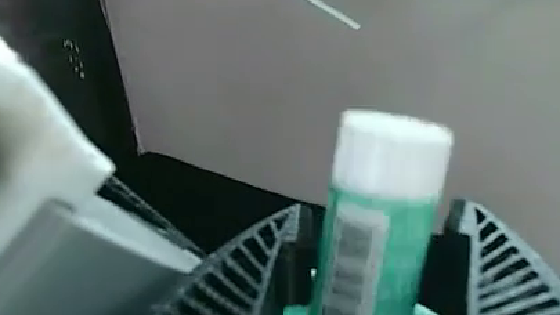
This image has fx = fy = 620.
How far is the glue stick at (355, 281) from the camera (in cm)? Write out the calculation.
Actual size ≈ 1.9 cm
Endpoints: (317, 274), (416, 294)
Apparent size = √((416 − 317)² + (294 − 274)²) = 101 px
Depth = focal length × actual size ÷ apparent size = 620 × 1.9 ÷ 101 = 11.7 cm
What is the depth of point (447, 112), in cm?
46.5
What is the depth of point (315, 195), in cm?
58.9
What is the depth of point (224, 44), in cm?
58.7
